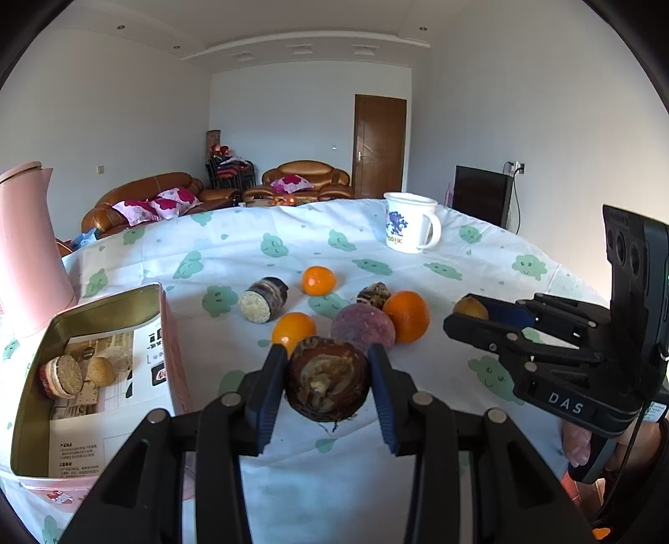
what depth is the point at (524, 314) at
About 13.9 cm.
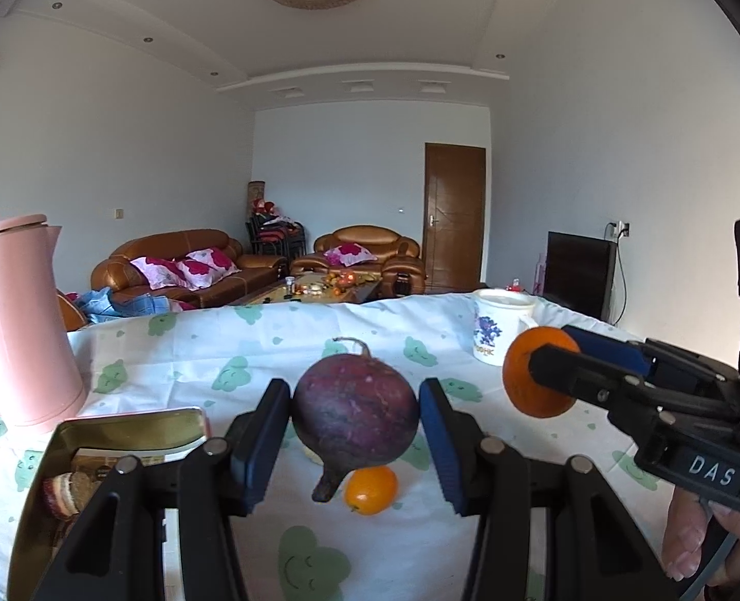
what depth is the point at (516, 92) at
About 259.6 cm.
